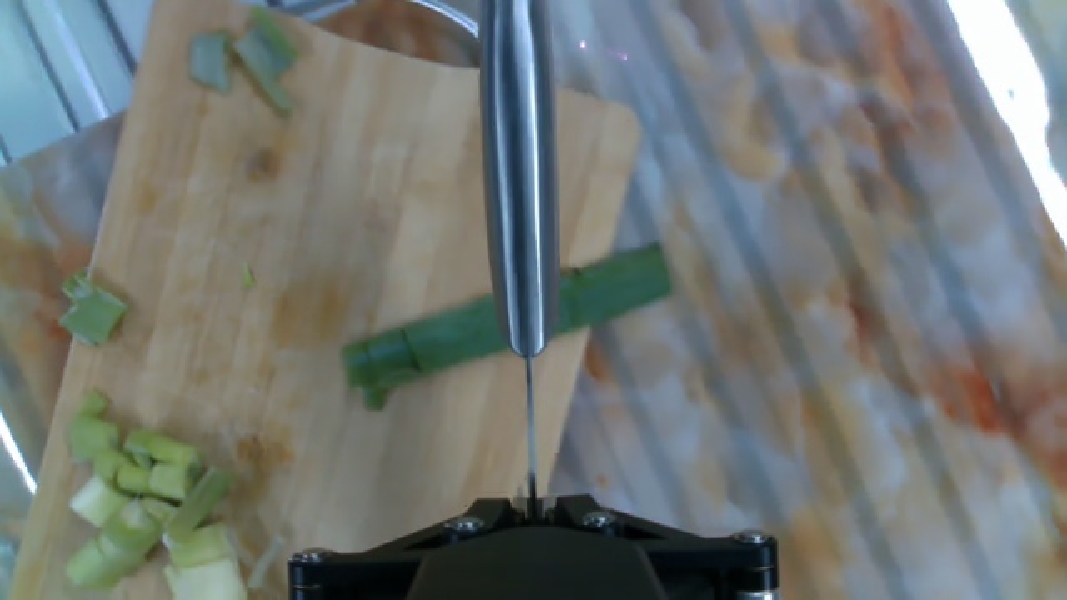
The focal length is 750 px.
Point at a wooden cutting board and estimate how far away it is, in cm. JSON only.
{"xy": [327, 197], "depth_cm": 35.3}
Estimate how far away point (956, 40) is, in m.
0.353
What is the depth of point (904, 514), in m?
0.360
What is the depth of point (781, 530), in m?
0.363
